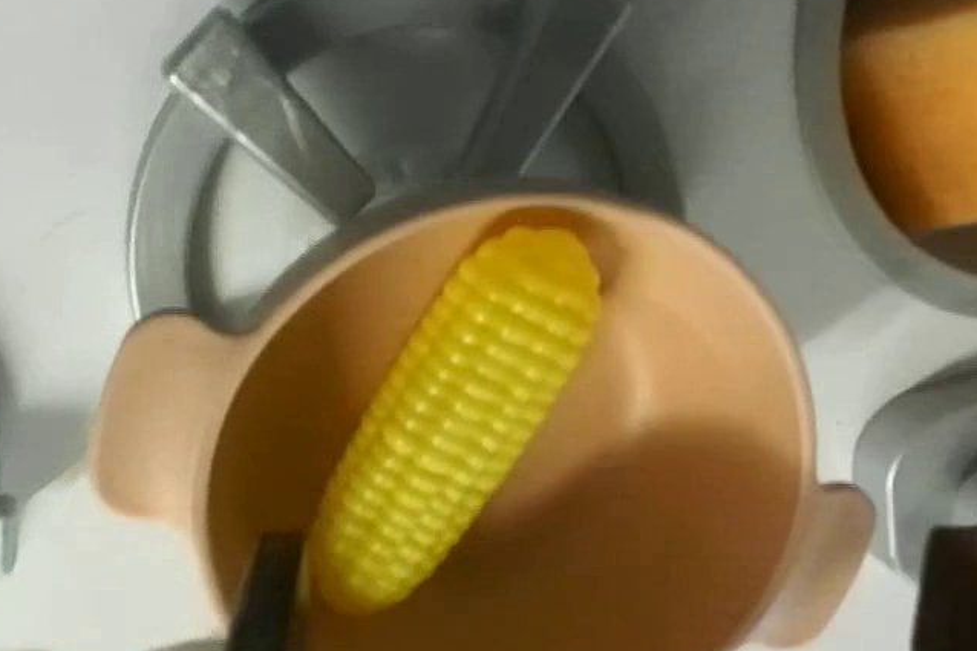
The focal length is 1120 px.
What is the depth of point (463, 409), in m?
0.215
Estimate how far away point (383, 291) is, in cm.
22.4
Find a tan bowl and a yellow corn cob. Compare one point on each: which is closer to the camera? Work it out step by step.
Tan bowl: at (663, 516), depth ~ 24.5 cm
Yellow corn cob: at (458, 417), depth ~ 21.5 cm
Compare the depths: 21.5 < 24.5
Closer to the camera: yellow corn cob
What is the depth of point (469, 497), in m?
0.224
